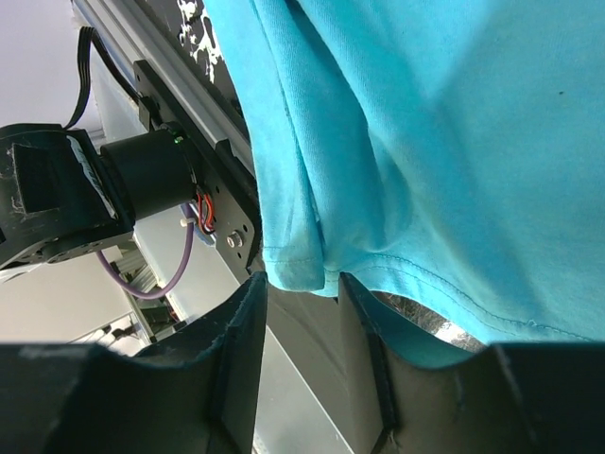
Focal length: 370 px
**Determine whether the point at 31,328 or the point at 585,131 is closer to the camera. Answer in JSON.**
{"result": "point at 585,131"}

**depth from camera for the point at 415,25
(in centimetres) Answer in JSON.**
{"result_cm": 11.9}

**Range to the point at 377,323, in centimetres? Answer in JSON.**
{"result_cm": 9.1}

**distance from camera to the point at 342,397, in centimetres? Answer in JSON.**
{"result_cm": 27.2}

